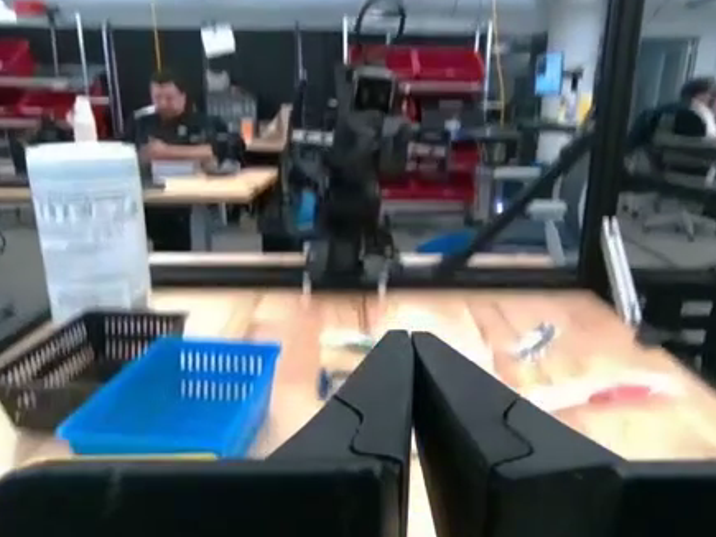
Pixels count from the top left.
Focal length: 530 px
**Question:** camera to point (260, 76) distance pls
Report lengths in meters.
**Answer:** 4.374 m

**Question:** camera to point (693, 173) distance pls
Report lengths in meters.
**Answer:** 0.790 m

**Question:** camera to point (321, 434) distance pls
Report lengths in meters.
**Answer:** 0.066 m

**Question:** camera to point (196, 412) distance pls
Report lengths in meters.
**Answer:** 0.456 m

**Question:** camera to point (325, 363) distance pls
Report lengths in meters.
**Answer:** 0.557 m

**Question:** camera to point (552, 178) distance pls
Report lengths in meters.
**Answer:** 0.740 m

